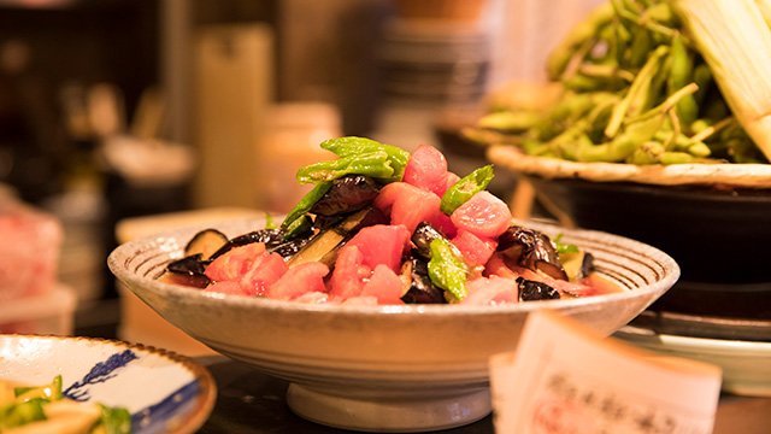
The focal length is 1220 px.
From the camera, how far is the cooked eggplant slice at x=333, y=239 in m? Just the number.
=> 0.623
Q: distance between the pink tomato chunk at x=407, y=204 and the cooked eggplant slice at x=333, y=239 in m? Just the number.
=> 0.044
